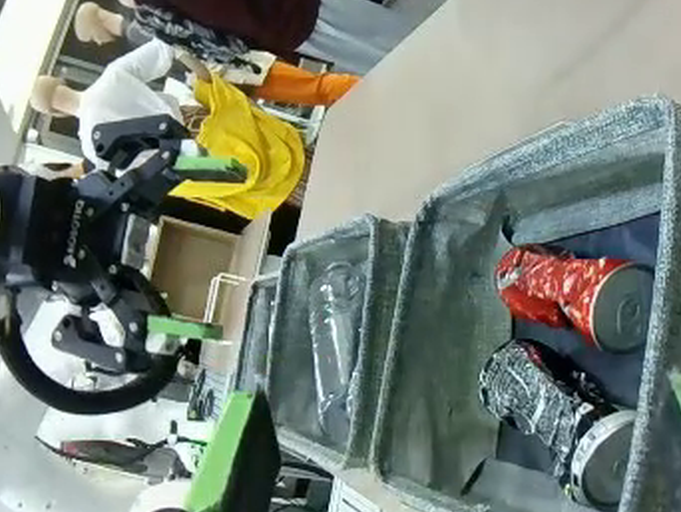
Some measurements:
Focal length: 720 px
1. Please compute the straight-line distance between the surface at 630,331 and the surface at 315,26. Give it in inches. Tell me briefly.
83.9 in or so.
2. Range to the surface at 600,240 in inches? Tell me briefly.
It's roughly 17.3 in from the lens.
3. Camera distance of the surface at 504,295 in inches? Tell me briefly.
It's 17.7 in away.
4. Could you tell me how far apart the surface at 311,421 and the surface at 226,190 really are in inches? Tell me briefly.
Roughly 76.8 in in a straight line.
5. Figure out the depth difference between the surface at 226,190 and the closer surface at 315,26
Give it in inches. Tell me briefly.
15.3 in.
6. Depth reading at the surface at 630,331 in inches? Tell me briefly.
Estimated at 13.9 in.
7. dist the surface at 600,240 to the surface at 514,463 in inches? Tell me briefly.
Close to 6.5 in.
